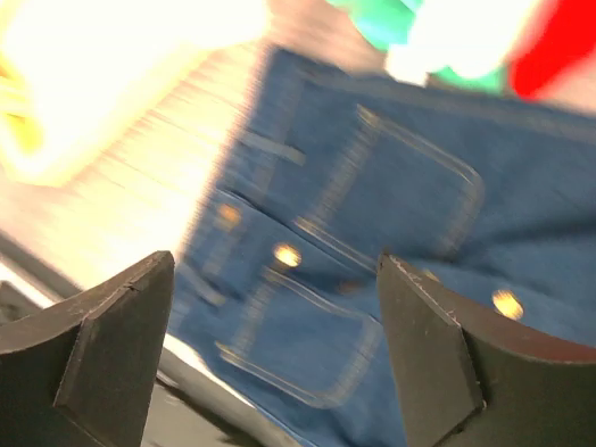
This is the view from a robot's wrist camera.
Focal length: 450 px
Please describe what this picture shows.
The picture shows a blurry view of a dark blue denim garment with stitched pockets lying on a pale surface, with two dark gripper fingers in the foreground.
Quick one: the spot at pixel 192,300 or the spot at pixel 504,206, which is farther out from the camera? Answer in a sentence.
The spot at pixel 192,300 is the more distant one.
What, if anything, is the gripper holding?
The gripper does not appear to be holding anything.
If I'm looking through this camera, how far away is the point @ 370,232? In inches, please. Answer in a sentence.
That's 17.1 inches.
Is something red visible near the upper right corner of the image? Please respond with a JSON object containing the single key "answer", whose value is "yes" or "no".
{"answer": "yes"}
